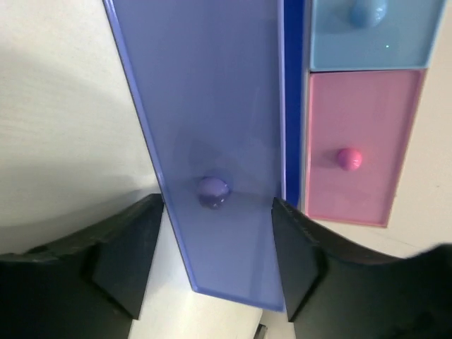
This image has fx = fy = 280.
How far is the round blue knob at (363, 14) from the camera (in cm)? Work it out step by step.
Physical size ≈ 2.2 cm
Edge pixels: (350, 14), (385, 14)
Size in pixels = 385 - 350 = 35 px
Distance = focal length * physical size / size in pixels = 280 * 2.2 / 35 = 17.6 cm
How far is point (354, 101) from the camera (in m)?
0.214
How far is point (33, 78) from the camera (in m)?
0.094
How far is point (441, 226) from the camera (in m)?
0.523
